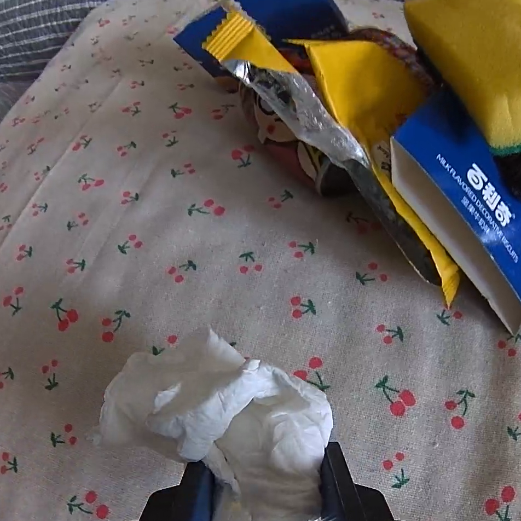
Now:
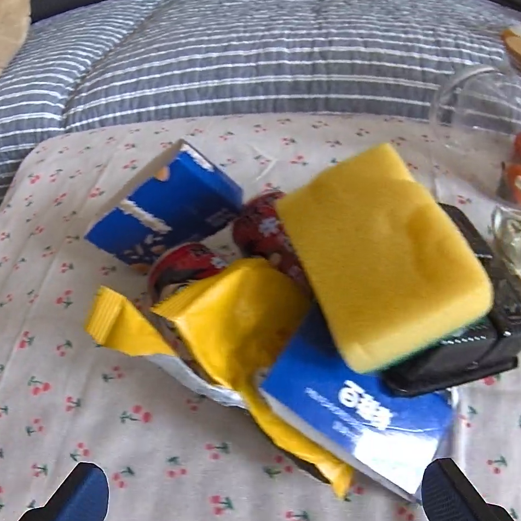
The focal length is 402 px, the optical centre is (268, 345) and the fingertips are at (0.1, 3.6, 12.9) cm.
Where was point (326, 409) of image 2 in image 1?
[455, 181]
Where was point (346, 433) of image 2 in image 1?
[473, 213]
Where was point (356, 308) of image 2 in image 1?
[500, 72]
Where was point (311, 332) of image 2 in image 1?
[439, 106]
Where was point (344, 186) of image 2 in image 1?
out of view
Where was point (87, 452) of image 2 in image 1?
[140, 244]
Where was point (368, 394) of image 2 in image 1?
[491, 185]
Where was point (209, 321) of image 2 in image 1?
[339, 69]
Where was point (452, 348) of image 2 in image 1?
out of view
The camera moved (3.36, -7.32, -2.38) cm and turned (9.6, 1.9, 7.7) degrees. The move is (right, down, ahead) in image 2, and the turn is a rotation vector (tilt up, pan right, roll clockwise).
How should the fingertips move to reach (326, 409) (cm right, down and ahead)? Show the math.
In image 1: (455, 181)
Lens distortion: too large to triangulate
Depth ≈ 16.3 cm
Right of the camera = (x − centre x) × depth / focal length = (326 − 268) × 16.3 / 402 = 2.4 cm
Down from the camera = (y − centre y) × depth / focal length = (409 − 345) × 16.3 / 402 = 2.6 cm
From the fingertips = (right, down, depth) − fingertips = (2.4, 2.6, 16.3) − (0.1, 3.6, 12.9) = (2.3, -1.0, 3.4) cm
Would the fingertips close on that exact spot? no
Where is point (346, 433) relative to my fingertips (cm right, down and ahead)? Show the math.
In image 1: (473, 213)
Lens distortion: too large to triangulate
Depth ≈ 16.4 cm
Right of the camera ≈ 3.3 cm
Down from the camera ≈ 3.7 cm
From the fingertips = (right, down, depth) − fingertips = (3.3, 3.7, 16.4) − (0.1, 3.6, 12.9) = (3.2, 0.1, 3.5) cm
Would the fingertips close on that exact spot? no
